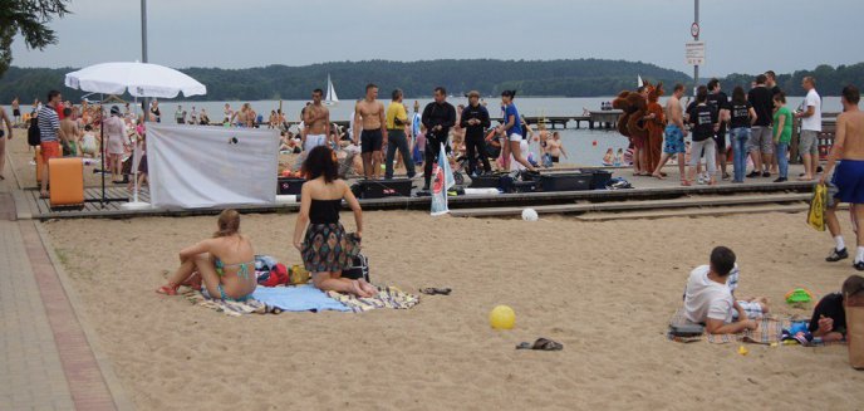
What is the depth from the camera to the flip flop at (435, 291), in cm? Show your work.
Opposite edges: (419, 291), (452, 291)
True span across the view ≈ 31.2 cm
Span in the image = 452 − 419 = 33 px
Focal length ≈ 1060 px
Depth = focal length × true span / span in the image = 1060 × 31.2 / 33 = 1002.2 cm
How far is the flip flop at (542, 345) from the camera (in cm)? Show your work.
Opposite edges: (515, 346), (563, 345)
True span across the view ≈ 35.7 cm
Span in the image = √((563 − 515)² + (346 − 345)²) = 48 px
Depth = focal length × true span / span in the image = 1060 × 35.7 / 48 = 788.4 cm
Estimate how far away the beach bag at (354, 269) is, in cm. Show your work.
Opposite edges: (358, 253), (358, 279)
True span across the view ≈ 24.0 cm
Span in the image = 279 − 253 = 26 px
Depth = focal length × true span / span in the image = 1060 × 24.0 / 26 = 978.5 cm
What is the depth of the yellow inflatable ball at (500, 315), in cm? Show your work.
Opposite edges: (488, 317), (516, 317)
True span across the view ≈ 22.4 cm
Span in the image = 516 − 488 = 28 px
Depth = focal length × true span / span in the image = 1060 × 22.4 / 28 = 848.0 cm
